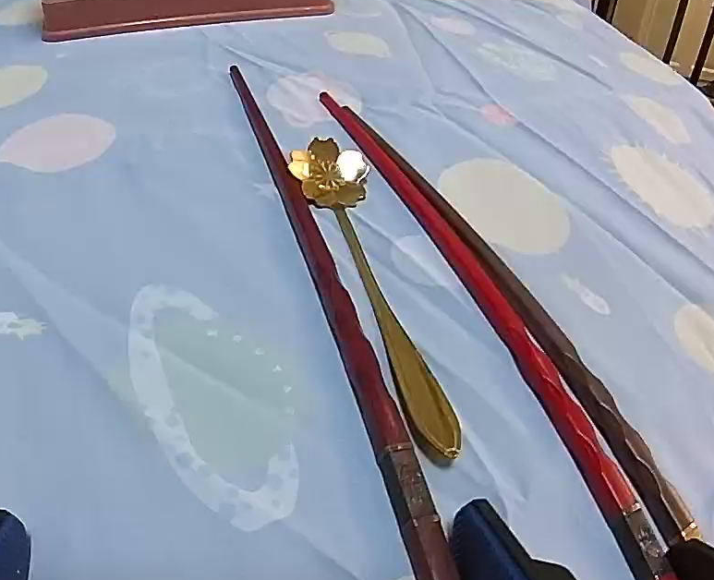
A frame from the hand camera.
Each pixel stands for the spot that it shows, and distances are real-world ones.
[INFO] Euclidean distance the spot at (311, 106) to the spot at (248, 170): 5.7 cm
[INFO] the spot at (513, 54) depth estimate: 32.7 cm
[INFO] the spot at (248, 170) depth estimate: 19.6 cm
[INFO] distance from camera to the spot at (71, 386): 12.5 cm
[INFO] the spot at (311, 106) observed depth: 23.5 cm
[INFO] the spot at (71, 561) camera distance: 9.6 cm
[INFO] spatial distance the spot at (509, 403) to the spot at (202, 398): 7.8 cm
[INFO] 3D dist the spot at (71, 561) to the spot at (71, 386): 4.5 cm
